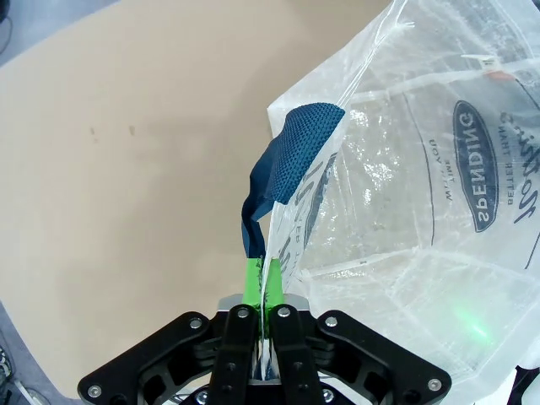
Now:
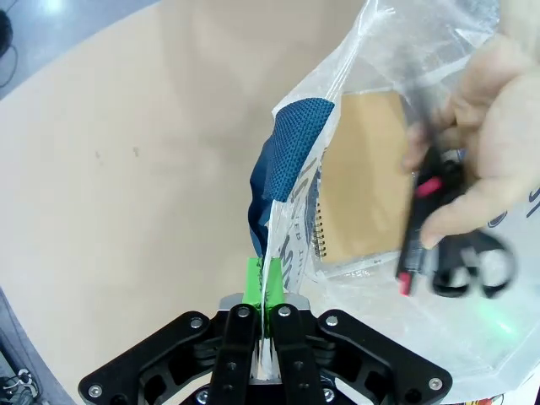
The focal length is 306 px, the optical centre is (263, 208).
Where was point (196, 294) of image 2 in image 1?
[178, 278]
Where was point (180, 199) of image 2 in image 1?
[169, 182]
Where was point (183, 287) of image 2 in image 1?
[166, 270]
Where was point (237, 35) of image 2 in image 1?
[237, 23]
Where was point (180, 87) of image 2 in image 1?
[176, 70]
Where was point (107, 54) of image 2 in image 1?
[106, 32]
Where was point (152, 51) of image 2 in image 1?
[151, 33]
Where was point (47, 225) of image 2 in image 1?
[33, 201]
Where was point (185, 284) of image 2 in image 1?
[168, 267]
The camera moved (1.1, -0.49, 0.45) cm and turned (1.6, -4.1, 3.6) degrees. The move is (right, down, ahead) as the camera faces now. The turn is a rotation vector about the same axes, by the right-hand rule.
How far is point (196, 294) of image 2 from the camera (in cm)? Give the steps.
Same point in image 1: (178, 278)
Lens distortion: small
With the camera's turn undone = (178, 278) rotated by (-1.6, 4.1, -3.6) degrees = (205, 290)
Shift in x = 205 - 196 = 9 px, too small to triangulate
Depth ≈ 39.1 cm
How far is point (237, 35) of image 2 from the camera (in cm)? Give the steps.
Same point in image 1: (237, 23)
Lens distortion: too large to triangulate
Depth ≈ 36.1 cm
